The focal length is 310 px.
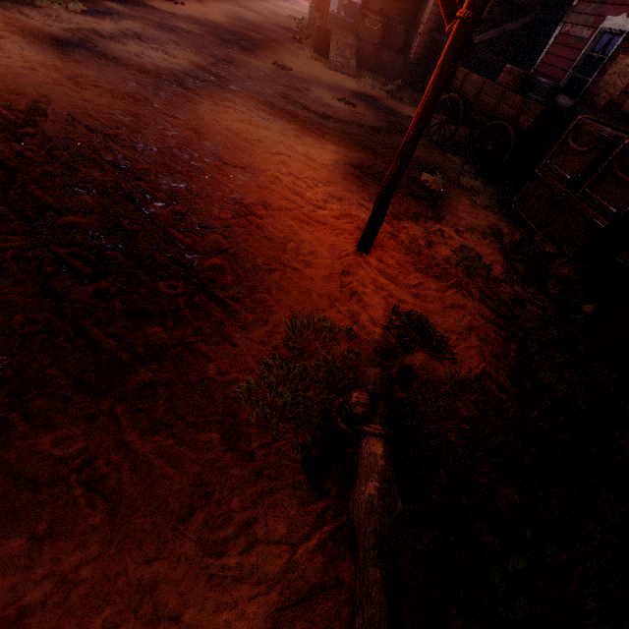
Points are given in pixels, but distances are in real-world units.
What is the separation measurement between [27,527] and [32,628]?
41cm

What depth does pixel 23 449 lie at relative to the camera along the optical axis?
175 cm

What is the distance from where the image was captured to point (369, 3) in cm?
1280

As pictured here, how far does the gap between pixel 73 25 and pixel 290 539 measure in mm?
10988

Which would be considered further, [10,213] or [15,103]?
[15,103]

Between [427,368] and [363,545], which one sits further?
[427,368]

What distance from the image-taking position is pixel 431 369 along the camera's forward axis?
2.95 metres

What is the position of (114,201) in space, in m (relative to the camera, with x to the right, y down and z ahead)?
(-2.16, -1.22, 3.40)

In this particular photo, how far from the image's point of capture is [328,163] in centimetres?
567

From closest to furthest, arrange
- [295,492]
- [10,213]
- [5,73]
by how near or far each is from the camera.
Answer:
[295,492] < [10,213] < [5,73]

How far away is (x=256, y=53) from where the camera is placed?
1047cm

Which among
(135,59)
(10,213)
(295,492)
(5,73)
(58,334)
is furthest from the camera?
(135,59)

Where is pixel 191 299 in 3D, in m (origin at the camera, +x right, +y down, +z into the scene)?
(-1.09, -0.13, 2.78)

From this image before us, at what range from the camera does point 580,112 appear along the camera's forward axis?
763 centimetres

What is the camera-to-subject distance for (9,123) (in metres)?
3.87

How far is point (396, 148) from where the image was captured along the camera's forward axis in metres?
7.47

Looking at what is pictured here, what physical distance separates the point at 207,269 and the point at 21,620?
97.5 inches

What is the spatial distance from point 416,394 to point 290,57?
1352 centimetres

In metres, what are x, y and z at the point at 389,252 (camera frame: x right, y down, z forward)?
(1.00, -0.83, 4.17)

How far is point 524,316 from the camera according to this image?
4.02 m

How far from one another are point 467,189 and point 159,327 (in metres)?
6.89

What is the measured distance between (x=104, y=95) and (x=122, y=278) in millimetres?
4409
